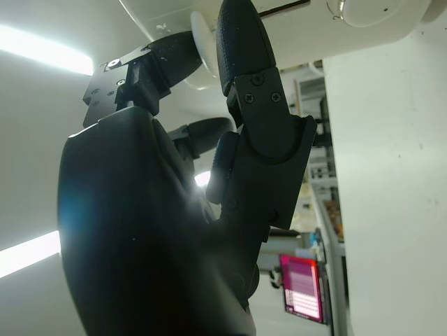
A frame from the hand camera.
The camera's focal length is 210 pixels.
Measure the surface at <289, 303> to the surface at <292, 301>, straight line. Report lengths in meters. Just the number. 0.028
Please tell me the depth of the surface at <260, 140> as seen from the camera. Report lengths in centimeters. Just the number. 7.4
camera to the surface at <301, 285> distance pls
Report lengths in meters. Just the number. 1.095
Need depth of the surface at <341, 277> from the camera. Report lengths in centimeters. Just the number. 82.4
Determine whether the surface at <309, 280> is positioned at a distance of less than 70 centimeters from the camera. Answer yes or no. no
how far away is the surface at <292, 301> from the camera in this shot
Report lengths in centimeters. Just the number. 111.3
